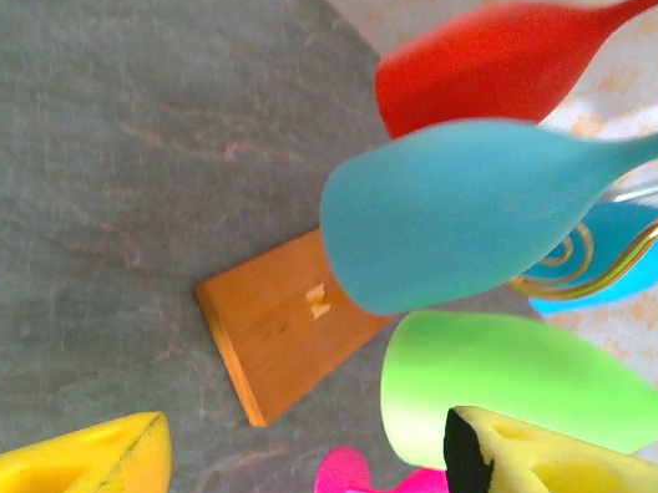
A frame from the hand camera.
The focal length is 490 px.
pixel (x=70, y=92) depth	33.3 centimetres
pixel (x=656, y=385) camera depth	76.7 centimetres
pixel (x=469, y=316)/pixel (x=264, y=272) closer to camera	Pixel (x=469, y=316)
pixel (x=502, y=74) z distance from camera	25.8 centimetres
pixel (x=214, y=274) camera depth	39.0 centimetres
